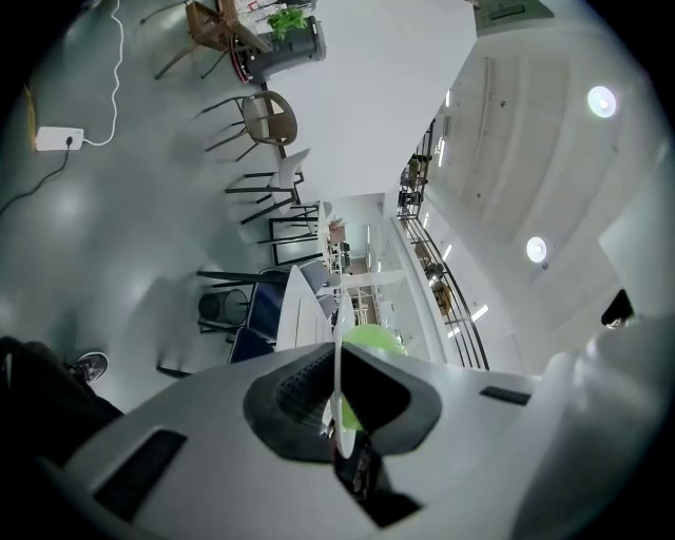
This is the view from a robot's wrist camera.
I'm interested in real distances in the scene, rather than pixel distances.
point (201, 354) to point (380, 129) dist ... 3.56 m
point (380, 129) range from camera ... 2.14 m
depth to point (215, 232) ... 1.09 m
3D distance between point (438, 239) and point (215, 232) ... 7.27 m
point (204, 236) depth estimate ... 0.97 m
